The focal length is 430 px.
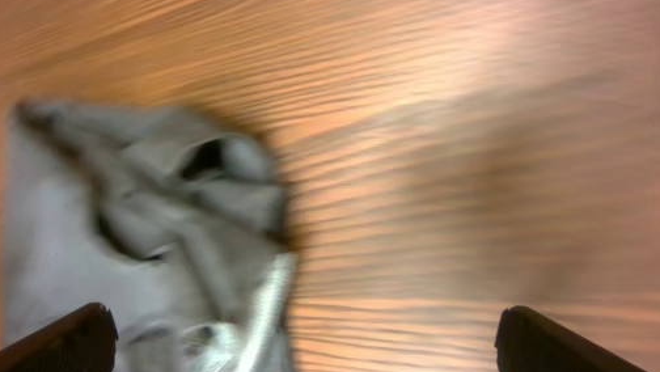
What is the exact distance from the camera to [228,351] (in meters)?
0.290

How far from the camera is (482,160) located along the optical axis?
246 millimetres

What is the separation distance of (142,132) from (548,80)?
0.868 feet

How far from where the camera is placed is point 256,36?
0.276m

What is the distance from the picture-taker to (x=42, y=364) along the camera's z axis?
0.068 metres

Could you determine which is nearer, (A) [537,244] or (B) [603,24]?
(B) [603,24]

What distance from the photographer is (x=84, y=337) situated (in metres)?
0.081

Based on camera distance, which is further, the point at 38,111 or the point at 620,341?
the point at 38,111

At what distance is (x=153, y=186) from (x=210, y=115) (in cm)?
6.3

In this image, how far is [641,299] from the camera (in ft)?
0.764

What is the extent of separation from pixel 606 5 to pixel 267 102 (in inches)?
7.66

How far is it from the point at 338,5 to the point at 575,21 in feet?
0.420

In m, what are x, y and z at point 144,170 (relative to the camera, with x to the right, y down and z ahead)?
(-0.131, -0.011, 0.292)

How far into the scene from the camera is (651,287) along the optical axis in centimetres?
23.1

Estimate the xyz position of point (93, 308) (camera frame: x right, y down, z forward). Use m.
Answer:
(-0.049, 0.025, 0.086)

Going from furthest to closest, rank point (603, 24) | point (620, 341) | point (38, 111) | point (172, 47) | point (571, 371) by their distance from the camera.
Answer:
point (38, 111), point (172, 47), point (620, 341), point (603, 24), point (571, 371)

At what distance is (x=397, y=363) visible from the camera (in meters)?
0.283

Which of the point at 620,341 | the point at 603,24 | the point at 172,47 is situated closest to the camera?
the point at 603,24

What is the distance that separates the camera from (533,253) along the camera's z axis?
0.806 feet

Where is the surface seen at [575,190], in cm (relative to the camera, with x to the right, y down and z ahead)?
(13.1, 0.2, 23.4)

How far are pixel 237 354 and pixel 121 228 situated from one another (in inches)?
4.67

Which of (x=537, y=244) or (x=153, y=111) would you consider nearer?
(x=537, y=244)

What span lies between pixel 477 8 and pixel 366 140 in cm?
9.6
